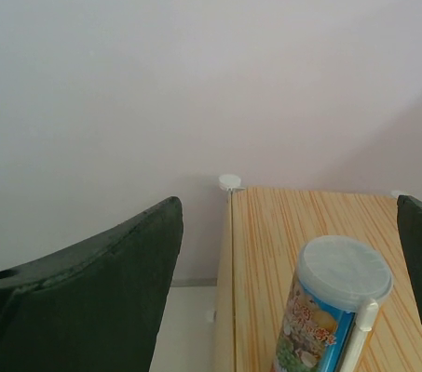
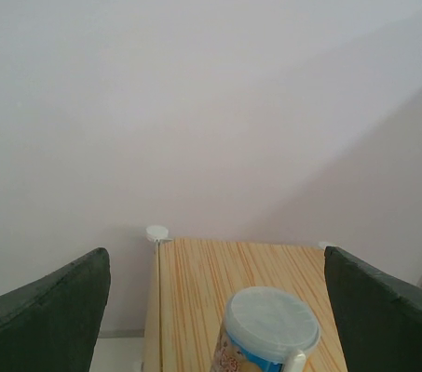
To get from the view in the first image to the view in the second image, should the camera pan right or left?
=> right
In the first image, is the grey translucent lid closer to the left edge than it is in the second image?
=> no
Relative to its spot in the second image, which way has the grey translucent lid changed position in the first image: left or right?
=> right
